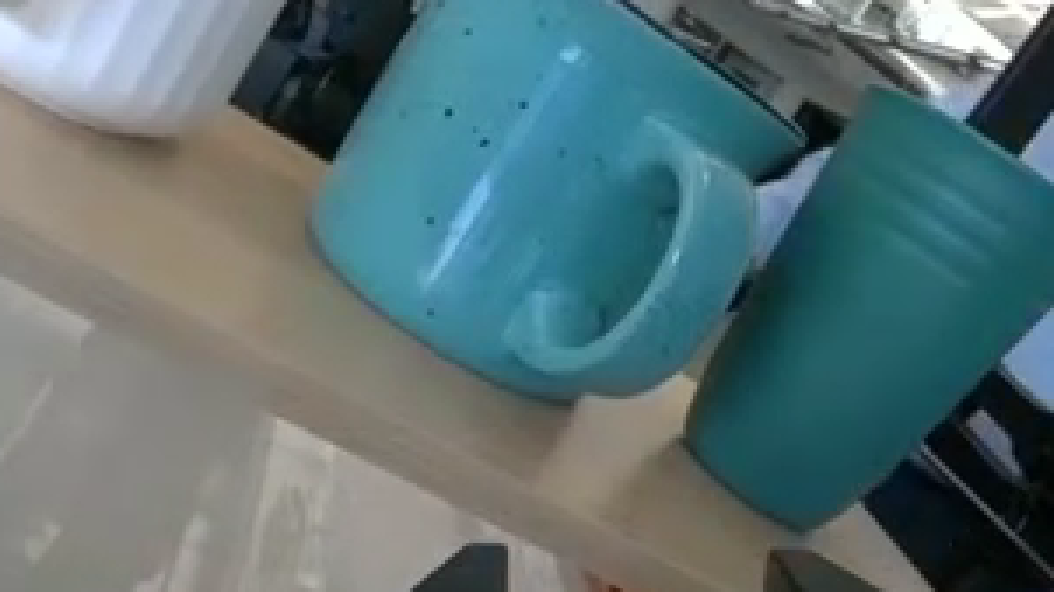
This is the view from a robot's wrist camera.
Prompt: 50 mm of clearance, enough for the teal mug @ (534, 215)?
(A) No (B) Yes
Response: A

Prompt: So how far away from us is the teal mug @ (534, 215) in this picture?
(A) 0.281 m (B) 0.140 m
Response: A

